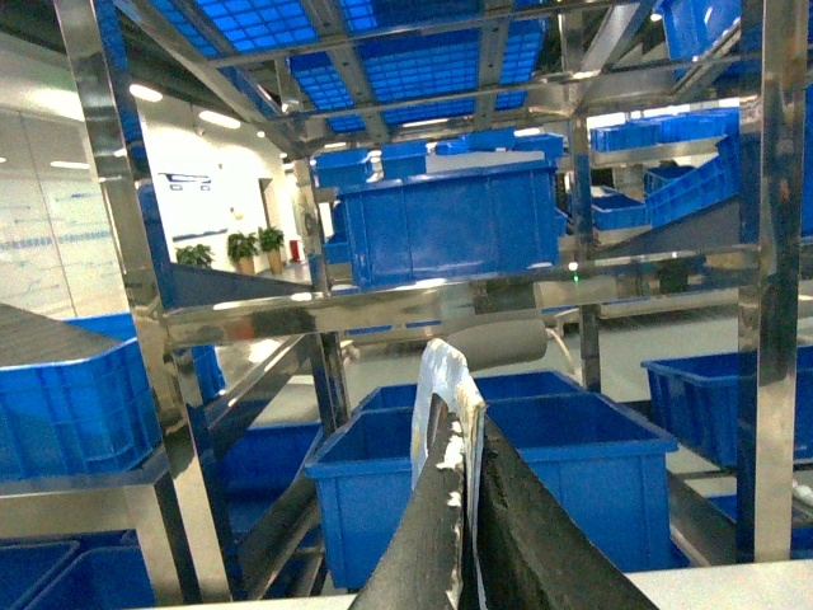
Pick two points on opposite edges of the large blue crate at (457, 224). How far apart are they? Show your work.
Actual span: about 31.9 cm
Opposite edges: (348, 237), (552, 213)
Span in the image = sqrt((552 - 348)^2 + (237 - 213)^2) = 205 px
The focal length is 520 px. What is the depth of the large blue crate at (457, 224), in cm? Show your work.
Distance from the camera = focal length * actual span / span in the image = 520 * 31.9 / 205 = 80.9 cm
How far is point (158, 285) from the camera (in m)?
0.525
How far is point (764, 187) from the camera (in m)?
0.473
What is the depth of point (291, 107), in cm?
99.7
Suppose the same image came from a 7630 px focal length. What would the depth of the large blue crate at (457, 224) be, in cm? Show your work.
Distance from the camera = focal length * actual span / span in the image = 7630 * 31.9 / 205 = 1187.3 cm
